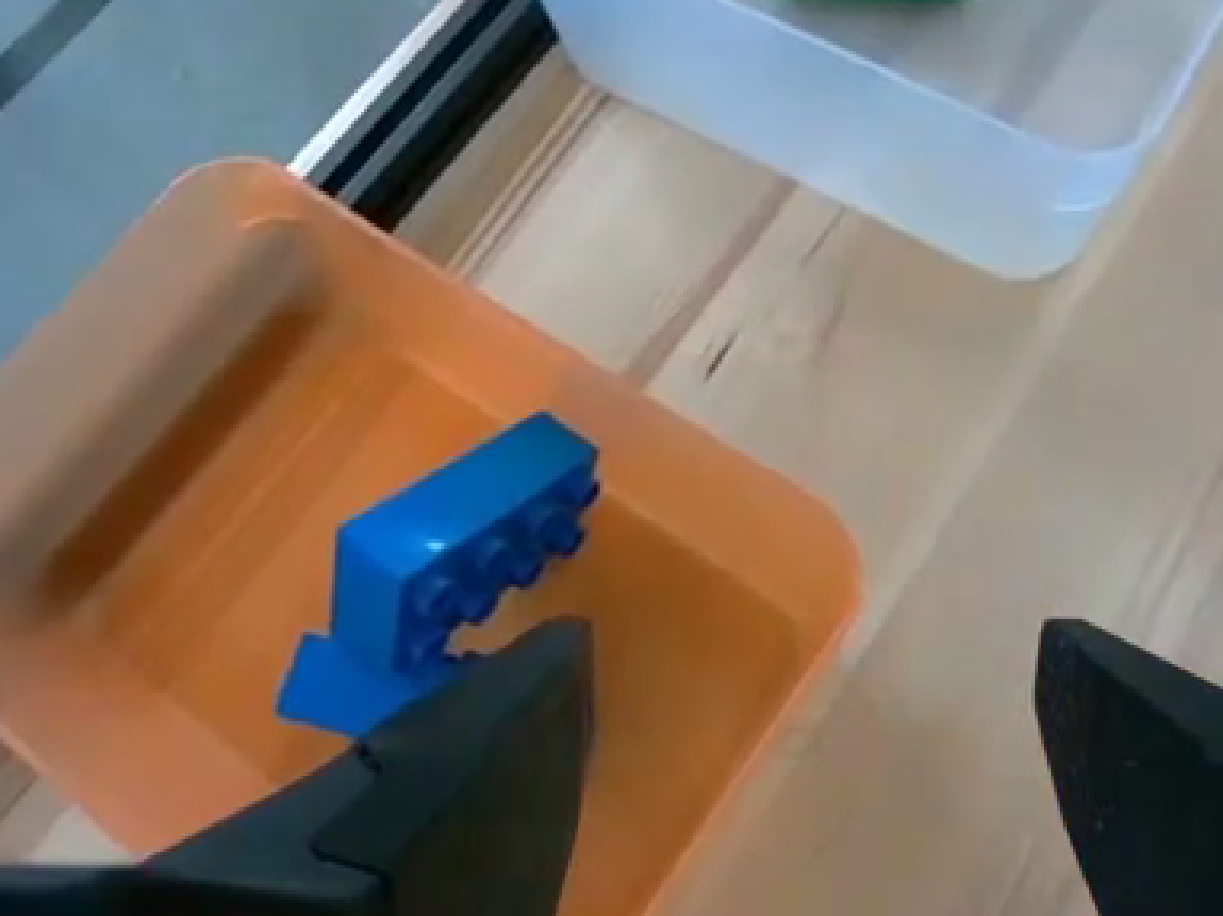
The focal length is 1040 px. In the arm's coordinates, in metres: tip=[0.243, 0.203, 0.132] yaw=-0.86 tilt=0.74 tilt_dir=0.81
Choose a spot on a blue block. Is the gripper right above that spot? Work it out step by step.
Blue block: at (451, 560)
Going straight down, the gripper lands at: (840, 803)
Error right in the picture ≈ -0.078 m
Error up in the picture ≈ 0.045 m
Picture right, in the arm's axes = (cos(yaw), sin(yaw)) = (cos(-0.86), sin(-0.86)) = (0.652, -0.758)
Picture up, in the arm's axes = (-sin(yaw), cos(yaw)) = (0.758, 0.652)
Move = error right × picture right + error up × picture up = -0.078 × (0.652, -0.758) + 0.045 × (0.758, 0.652) = (-0.017, 0.088) m
New position = tip + move = (0.243, 0.203) + (-0.017, 0.088) = (0.226, 0.291) m
Distance to move = √((-0.017)² + 0.088²) = 0.090 m
Lined up (within 0.02 m)? 0.090 ≥ 0.02, so no
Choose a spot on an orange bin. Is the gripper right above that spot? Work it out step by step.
Orange bin: at (91, 515)
Going straight down, the gripper lands at: (840, 803)
Error right in the picture ≈ -0.192 m
Error up in the picture ≈ 0.071 m
Picture right, in the arm's axes = (cos(yaw), sin(yaw)) = (cos(-0.86), sin(-0.86)) = (0.652, -0.758)
Picture up, in the arm's axes = (-sin(yaw), cos(yaw)) = (0.758, 0.652)
Move = error right × picture right + error up × picture up = -0.192 × (0.652, -0.758) + 0.071 × (0.758, 0.652) = (-0.071, 0.192) m
New position = tip + move = (0.243, 0.203) + (-0.071, 0.192) = (0.172, 0.395) m
Distance to move = √((-0.071)² + 0.192²) = 0.205 m
Lined up (within 0.02 m)? 0.205 ≥ 0.02, so no
